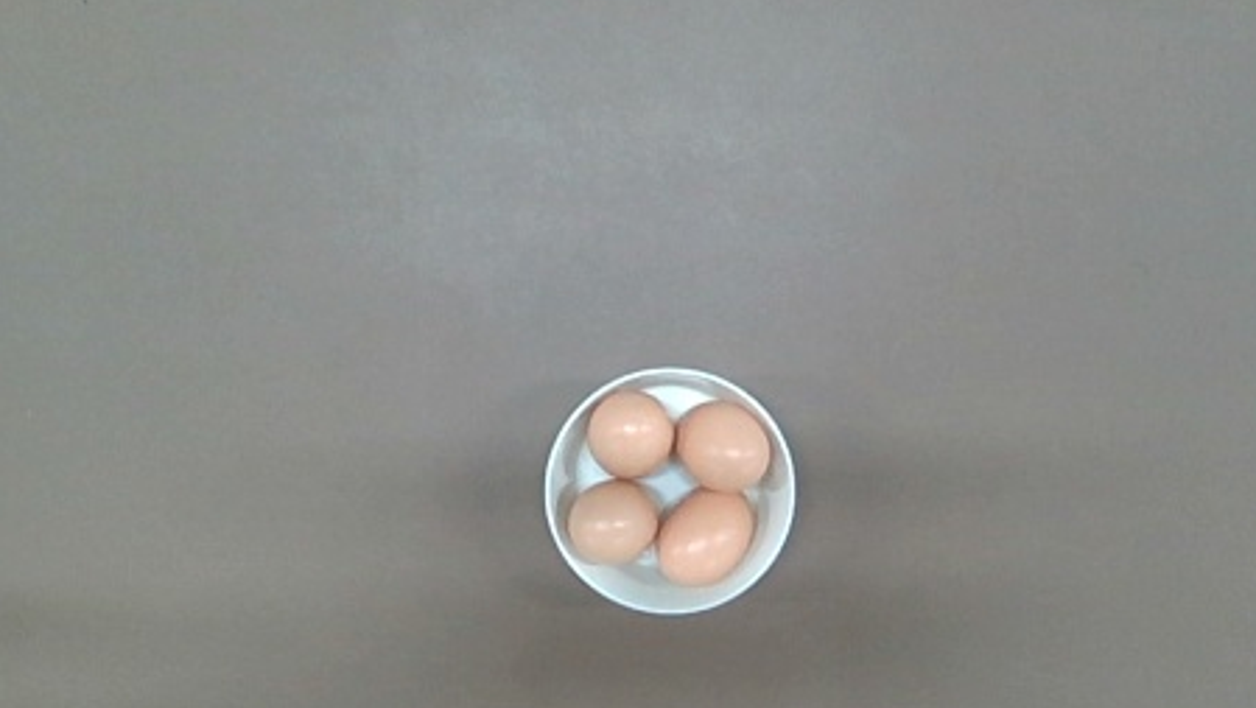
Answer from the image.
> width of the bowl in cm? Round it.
12 cm
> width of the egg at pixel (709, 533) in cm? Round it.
4 cm
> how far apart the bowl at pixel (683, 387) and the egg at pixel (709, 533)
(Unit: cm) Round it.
7 cm
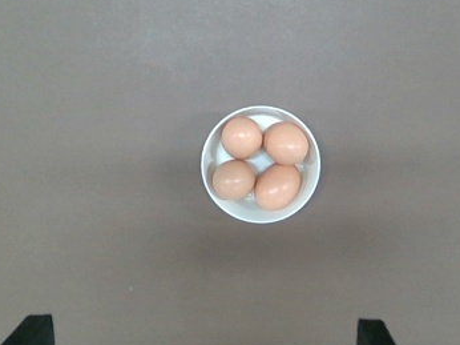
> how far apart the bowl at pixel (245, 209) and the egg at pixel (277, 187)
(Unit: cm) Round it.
4 cm
